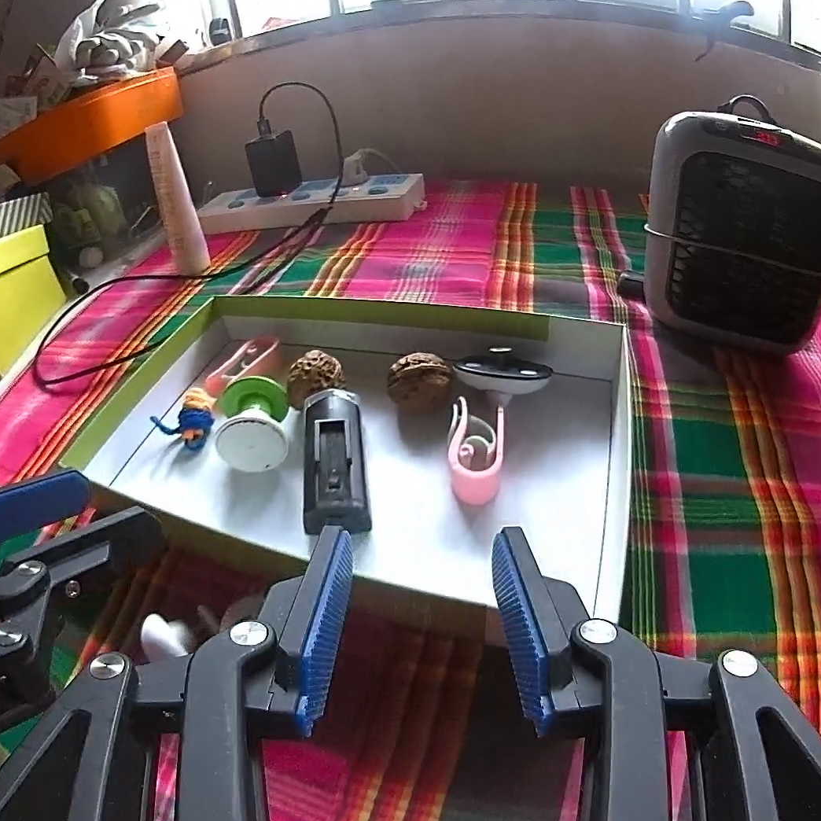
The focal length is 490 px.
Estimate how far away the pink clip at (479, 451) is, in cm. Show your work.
Actual span ≈ 2.3 cm
Edges: (448, 449), (502, 453)
Span in pixels = √((502 − 448)² + (453 − 449)²) = 54 px
Depth = focal length × actual span ÷ span in pixels = 490 × 2.3 ÷ 54 = 20.9 cm
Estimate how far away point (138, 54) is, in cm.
37.6
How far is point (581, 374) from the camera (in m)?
0.236
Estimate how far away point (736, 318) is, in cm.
22.6
